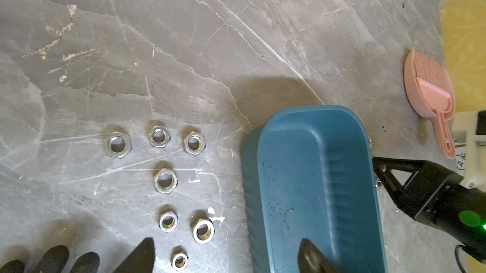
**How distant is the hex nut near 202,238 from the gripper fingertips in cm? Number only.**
14.3

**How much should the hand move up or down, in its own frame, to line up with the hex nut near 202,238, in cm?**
down by 10.9

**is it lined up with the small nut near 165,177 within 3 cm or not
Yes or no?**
No

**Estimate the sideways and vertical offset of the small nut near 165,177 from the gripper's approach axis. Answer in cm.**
left by 6.4 and down by 4.9

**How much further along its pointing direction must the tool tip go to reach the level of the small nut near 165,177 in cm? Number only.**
11.6

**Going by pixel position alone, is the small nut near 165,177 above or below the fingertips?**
Above

